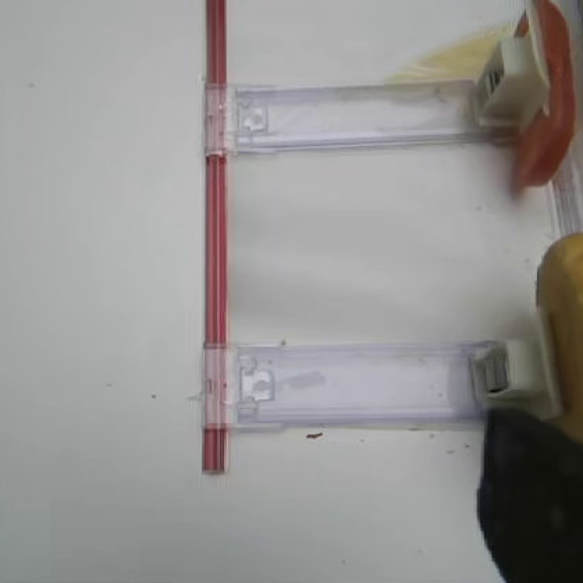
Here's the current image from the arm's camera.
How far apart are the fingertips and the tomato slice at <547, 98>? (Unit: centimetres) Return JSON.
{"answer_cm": 24.5}
